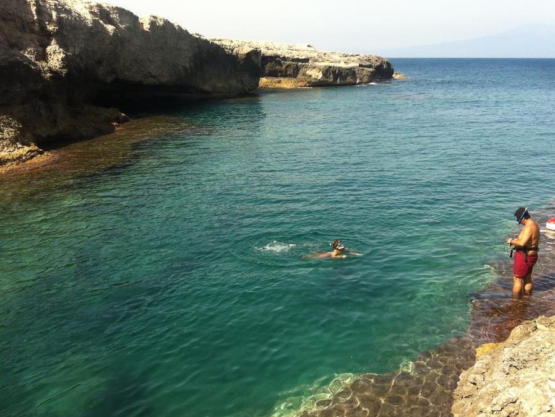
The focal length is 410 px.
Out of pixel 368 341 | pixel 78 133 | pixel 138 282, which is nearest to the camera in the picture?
pixel 368 341

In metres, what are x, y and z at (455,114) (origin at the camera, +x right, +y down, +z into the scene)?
(22.11, -11.71, 50.92)

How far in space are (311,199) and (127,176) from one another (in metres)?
12.6

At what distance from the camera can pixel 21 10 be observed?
34.5 m

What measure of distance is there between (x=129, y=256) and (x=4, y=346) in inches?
214

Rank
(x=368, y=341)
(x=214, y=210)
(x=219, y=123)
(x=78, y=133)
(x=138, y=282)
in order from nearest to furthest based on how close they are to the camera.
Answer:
(x=368, y=341) → (x=138, y=282) → (x=214, y=210) → (x=78, y=133) → (x=219, y=123)

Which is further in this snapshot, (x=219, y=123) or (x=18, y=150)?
(x=219, y=123)

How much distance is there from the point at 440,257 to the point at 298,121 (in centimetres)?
3390

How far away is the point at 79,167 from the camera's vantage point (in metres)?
29.1

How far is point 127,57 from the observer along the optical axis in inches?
1803

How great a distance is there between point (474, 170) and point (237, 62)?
4970cm

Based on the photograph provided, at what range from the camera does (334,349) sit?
11.6m

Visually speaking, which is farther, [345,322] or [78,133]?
[78,133]

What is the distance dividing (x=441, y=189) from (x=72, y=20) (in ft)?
119

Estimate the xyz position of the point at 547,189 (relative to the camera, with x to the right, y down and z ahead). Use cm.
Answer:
(1565, -108, 2361)

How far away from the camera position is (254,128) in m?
43.3

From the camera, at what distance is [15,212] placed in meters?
21.4

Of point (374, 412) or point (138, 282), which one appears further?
point (138, 282)

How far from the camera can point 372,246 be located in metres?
17.1

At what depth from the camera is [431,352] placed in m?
11.2

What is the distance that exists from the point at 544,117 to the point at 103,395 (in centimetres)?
5360

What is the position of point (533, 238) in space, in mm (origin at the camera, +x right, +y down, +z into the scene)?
(7976, 945, 12751)

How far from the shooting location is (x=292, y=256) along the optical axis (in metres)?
16.6
